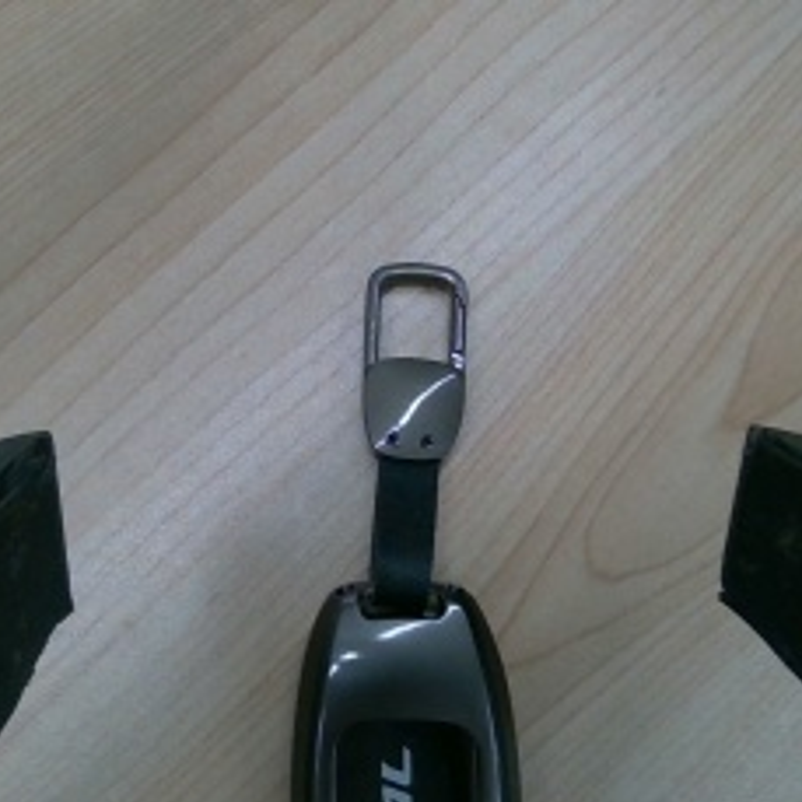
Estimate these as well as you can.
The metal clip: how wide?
2.0 centimeters
